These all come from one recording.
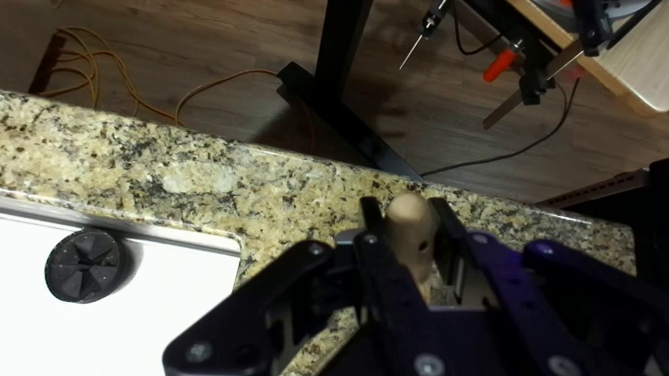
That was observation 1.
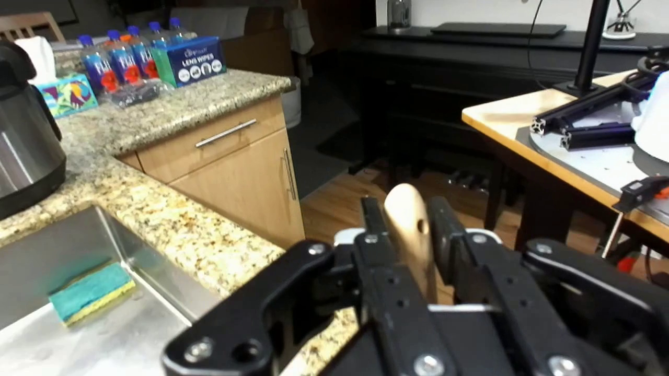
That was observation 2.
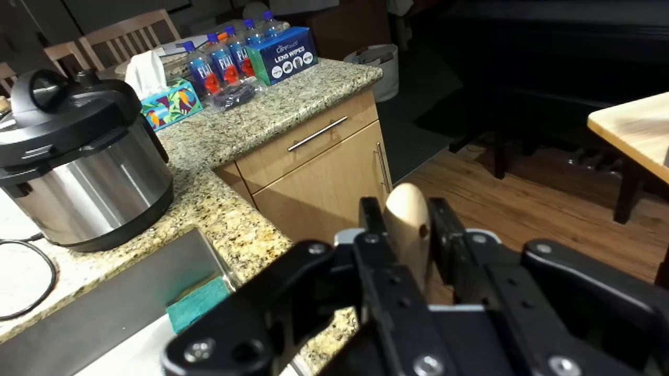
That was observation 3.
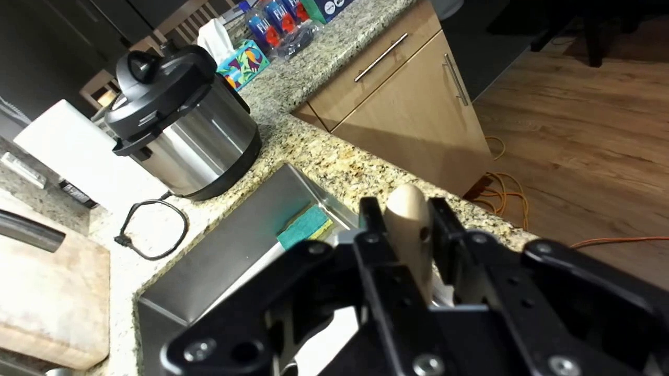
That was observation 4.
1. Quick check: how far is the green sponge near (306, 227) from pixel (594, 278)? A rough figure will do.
71 centimetres.
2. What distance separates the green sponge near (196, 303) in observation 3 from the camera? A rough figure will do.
72 centimetres.
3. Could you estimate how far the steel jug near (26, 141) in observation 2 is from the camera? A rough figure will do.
60 centimetres.
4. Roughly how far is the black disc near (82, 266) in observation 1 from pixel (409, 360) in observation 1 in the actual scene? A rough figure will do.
48 centimetres.
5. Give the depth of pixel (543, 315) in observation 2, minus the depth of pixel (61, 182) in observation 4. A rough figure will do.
-105 centimetres.
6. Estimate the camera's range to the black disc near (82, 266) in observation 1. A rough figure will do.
44 centimetres.
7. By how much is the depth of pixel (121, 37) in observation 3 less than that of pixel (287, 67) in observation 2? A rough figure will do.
127 centimetres.
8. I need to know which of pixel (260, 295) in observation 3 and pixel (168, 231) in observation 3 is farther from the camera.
Pixel (168, 231) in observation 3.
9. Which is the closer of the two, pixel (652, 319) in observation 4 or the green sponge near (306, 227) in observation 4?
Pixel (652, 319) in observation 4.
